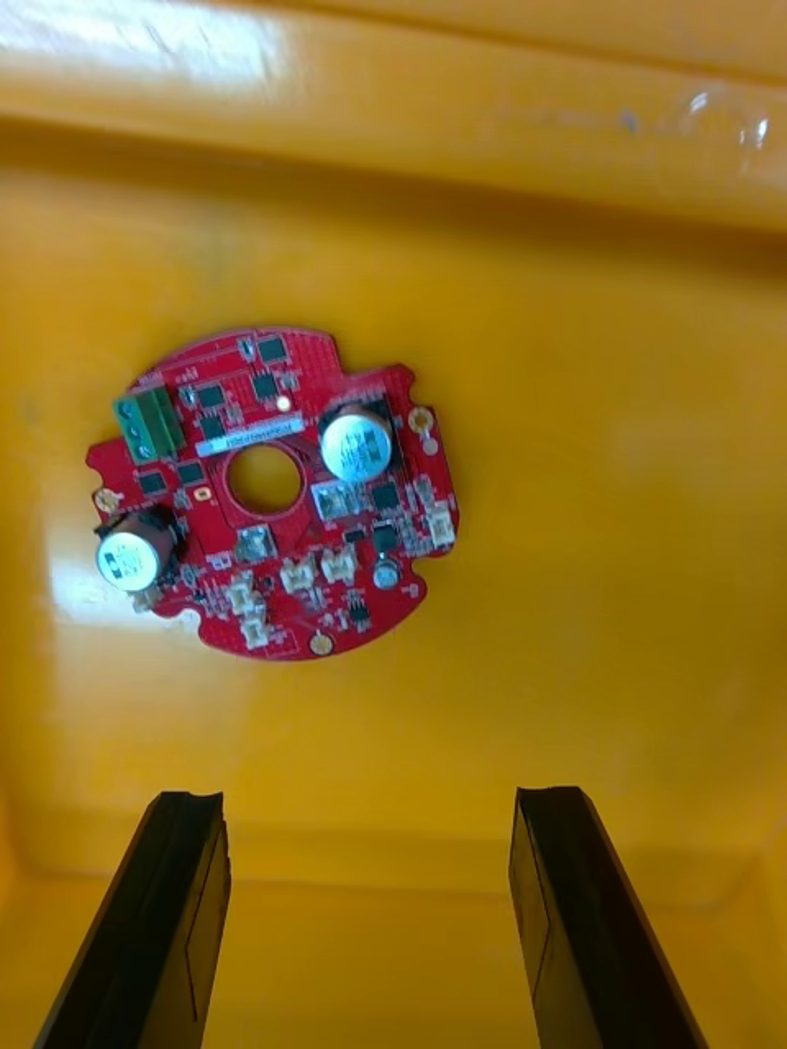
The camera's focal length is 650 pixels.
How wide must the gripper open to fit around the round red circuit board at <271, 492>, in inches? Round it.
4
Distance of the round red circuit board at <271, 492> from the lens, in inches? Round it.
7
